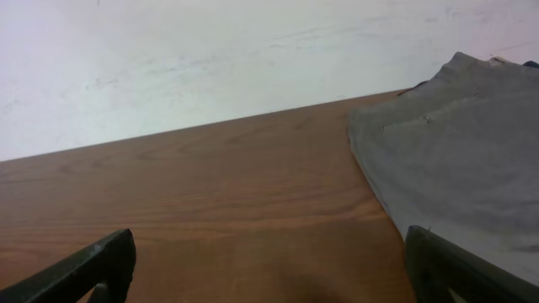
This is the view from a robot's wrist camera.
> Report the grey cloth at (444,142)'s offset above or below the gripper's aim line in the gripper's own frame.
The gripper should go 2.4 inches down.
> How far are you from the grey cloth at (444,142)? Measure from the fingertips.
The gap is 13.1 inches.
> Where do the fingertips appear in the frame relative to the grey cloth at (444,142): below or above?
The fingertips appear below the grey cloth at (444,142) in the frame.
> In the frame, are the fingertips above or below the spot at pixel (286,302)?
In the frame, the fingertips are above the spot at pixel (286,302).
